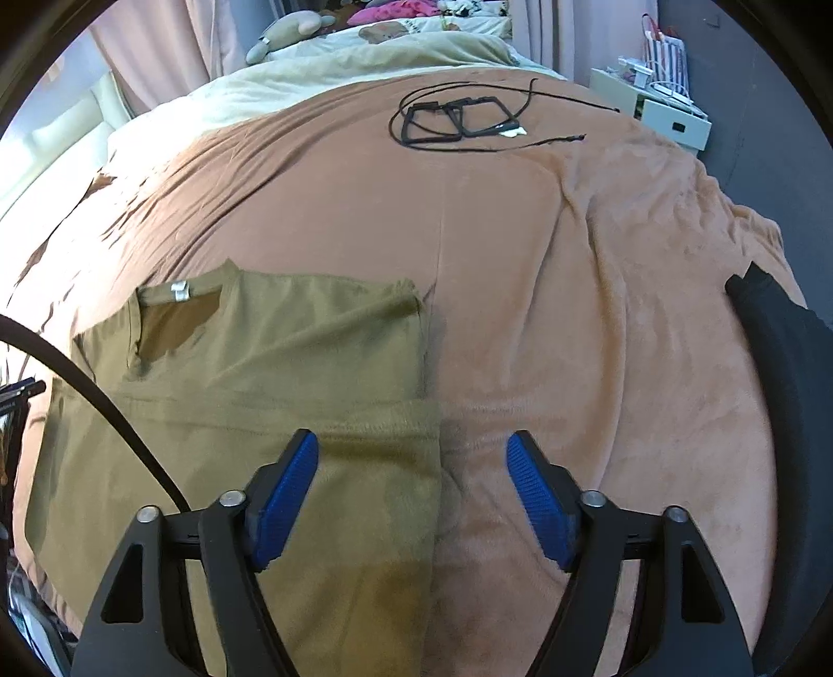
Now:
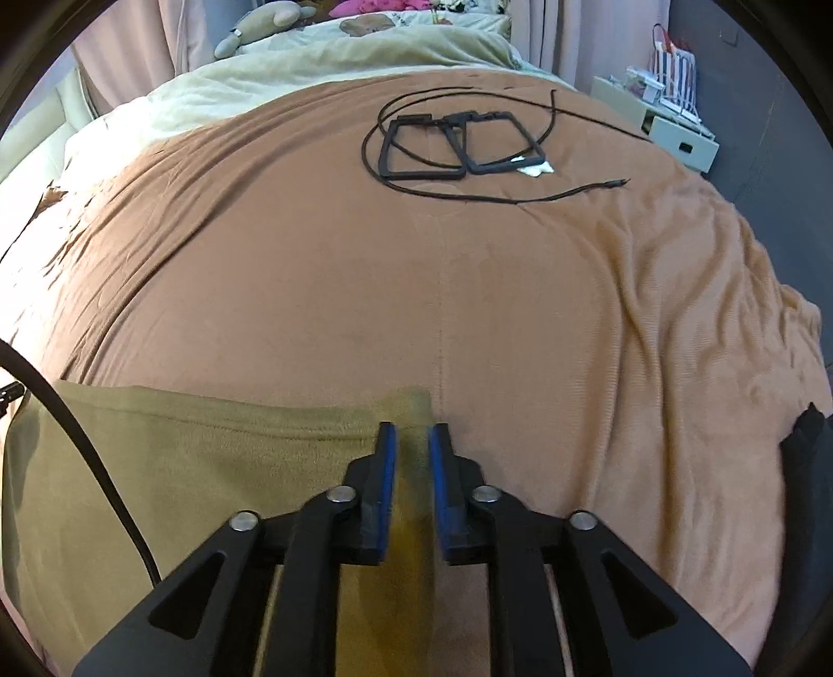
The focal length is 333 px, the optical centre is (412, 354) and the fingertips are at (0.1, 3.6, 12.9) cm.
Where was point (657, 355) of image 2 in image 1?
[585, 218]
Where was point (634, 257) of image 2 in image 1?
[578, 174]
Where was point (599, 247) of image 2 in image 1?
[550, 168]
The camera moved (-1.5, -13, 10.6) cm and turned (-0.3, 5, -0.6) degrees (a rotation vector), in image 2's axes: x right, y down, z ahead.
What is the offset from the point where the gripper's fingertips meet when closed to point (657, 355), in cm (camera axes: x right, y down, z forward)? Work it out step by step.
Match in image 1: (585, 218)
Lens distortion: too large to triangulate
Depth by eye ≈ 17.5 cm
Right of the camera ≈ 16.1 cm
Down from the camera ≈ 0.1 cm
Offset = (right, down, depth) − fingertips = (16.1, 0.1, 17.5) − (0.1, 3.6, 12.9) = (16.0, -3.5, 4.6) cm
Is that point where the fingertips would close? no
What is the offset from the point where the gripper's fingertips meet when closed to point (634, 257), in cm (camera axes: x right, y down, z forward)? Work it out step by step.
Match in image 1: (578, 174)
Lens distortion: large, but it mostly cancels out here
With the camera's turn undone = (578, 174) rotated by (0.3, -5, 0.6) degrees = (545, 180)
Parallax in x = 545 − 634 = -89 px
Pixels from centre = 545 − 412 = 133 px
Depth = (focal length × move right − pixels from centre × move ahead) ÷ parallax = (333 × (-1.5) − 133 × 10.6) ÷ (-89) = (-499.5 − 1409.8) ÷ (-89) = -1909.3 ÷ (-89) = 21.5 cm
Right of the camera ≈ 17.9 cm
Down from the camera ≈ -7.8 cm
Offset = (right, down, depth) − fingertips = (17.9, -7.8, 21.5) − (0.1, 3.6, 12.9) = (17.8, -11.4, 8.6) cm
Is that point where the fingertips would close? no
